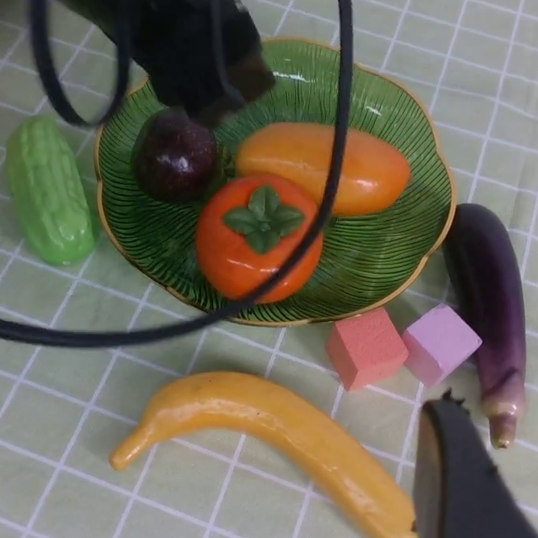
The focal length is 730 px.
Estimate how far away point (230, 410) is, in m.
0.431
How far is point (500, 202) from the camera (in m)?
0.556
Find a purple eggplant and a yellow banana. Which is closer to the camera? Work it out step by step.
Purple eggplant: pixel (485, 295), depth ≈ 47.6 cm
Yellow banana: pixel (280, 431), depth ≈ 42.7 cm
Comparison: 42.7 < 47.6
Closer: yellow banana
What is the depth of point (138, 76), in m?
0.579
